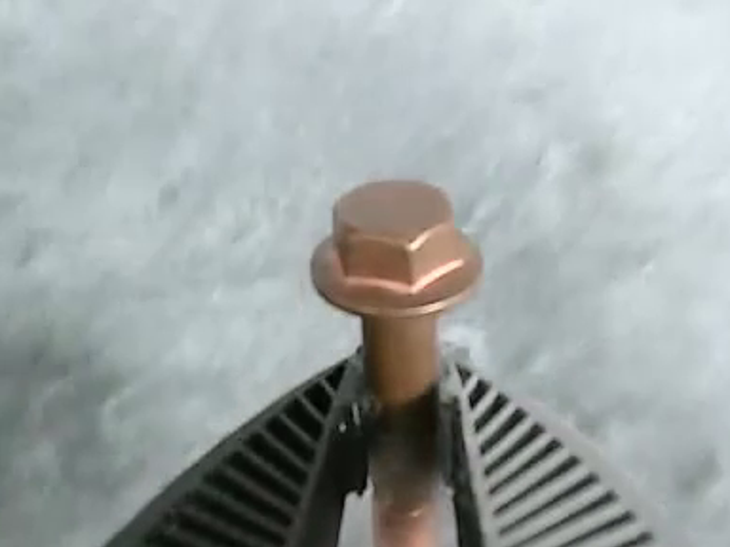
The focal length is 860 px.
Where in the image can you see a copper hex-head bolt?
(396, 261)

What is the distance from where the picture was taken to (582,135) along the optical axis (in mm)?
292

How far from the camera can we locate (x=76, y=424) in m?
0.215

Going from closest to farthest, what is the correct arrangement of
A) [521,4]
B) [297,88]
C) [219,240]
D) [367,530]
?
1. [367,530]
2. [219,240]
3. [297,88]
4. [521,4]

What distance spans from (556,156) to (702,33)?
9.8 cm

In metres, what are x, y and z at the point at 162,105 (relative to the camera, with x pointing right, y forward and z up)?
(-0.062, 0.268, 0.052)

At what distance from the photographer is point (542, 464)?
98 mm

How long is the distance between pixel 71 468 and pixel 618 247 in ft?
0.563

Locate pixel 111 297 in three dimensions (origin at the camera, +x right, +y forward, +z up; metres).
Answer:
(-0.067, 0.234, -0.006)

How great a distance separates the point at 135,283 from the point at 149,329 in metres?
0.014

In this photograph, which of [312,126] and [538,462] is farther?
[312,126]

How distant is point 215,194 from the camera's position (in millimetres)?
255

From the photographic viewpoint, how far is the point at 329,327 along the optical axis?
0.240 m

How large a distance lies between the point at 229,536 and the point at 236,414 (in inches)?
5.17

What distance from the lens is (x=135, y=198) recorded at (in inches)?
9.84

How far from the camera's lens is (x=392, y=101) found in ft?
0.936

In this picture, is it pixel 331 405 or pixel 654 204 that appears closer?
pixel 331 405

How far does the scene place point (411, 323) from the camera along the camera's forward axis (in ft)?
0.352
